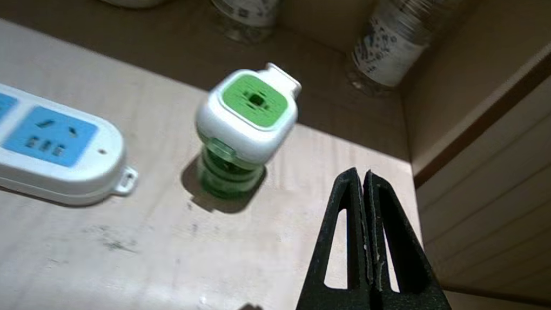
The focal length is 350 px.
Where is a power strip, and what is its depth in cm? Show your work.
Pixel: (53, 147)
Edges: (37, 196), (67, 106)
Size in the image = sqrt((67 - 37)**2 + (196 - 106)**2) = 95 px
True size ~ 5.9 cm
Depth = focal length * true size / size in the image = 350 * 5.9 / 95 = 21.7 cm
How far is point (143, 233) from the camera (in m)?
0.23
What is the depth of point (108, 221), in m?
0.22
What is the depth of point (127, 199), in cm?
23.4
